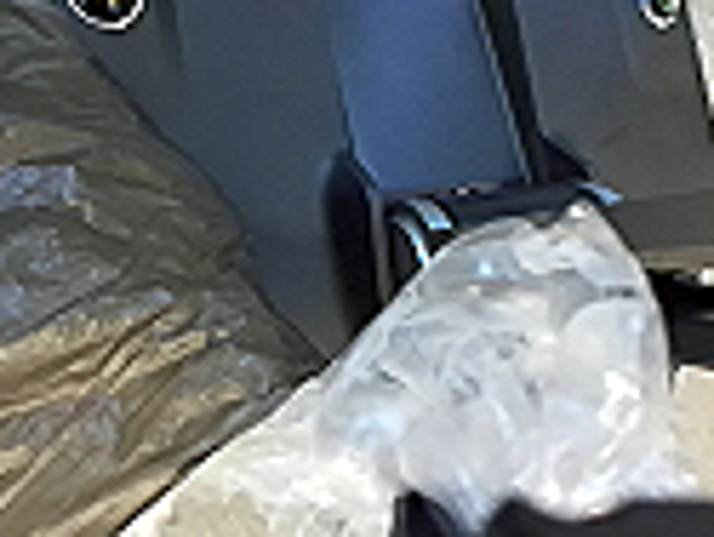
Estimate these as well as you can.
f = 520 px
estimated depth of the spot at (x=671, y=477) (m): 0.149
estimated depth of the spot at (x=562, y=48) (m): 0.523
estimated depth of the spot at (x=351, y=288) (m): 0.421
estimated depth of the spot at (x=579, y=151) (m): 0.523
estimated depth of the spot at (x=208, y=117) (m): 0.405
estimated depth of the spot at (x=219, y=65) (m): 0.411
